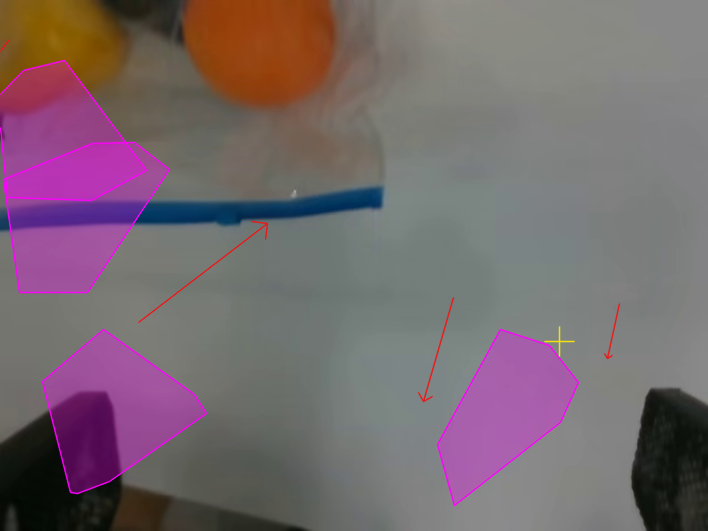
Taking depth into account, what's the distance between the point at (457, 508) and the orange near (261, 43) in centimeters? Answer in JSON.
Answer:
{"answer_cm": 26.6}
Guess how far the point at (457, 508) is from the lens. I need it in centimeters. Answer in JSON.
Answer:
{"answer_cm": 37.2}
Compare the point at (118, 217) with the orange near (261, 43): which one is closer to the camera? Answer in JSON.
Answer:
{"answer": "orange near (261, 43)"}
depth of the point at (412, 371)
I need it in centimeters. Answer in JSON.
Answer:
{"answer_cm": 38.3}
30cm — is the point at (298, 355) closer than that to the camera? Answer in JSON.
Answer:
{"answer": false}
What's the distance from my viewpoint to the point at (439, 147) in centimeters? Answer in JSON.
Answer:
{"answer_cm": 37.9}
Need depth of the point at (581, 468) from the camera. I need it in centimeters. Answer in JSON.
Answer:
{"answer_cm": 35.3}
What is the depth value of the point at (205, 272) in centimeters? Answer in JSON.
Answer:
{"answer_cm": 41.7}
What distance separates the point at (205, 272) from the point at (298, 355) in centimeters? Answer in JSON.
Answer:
{"answer_cm": 7.8}
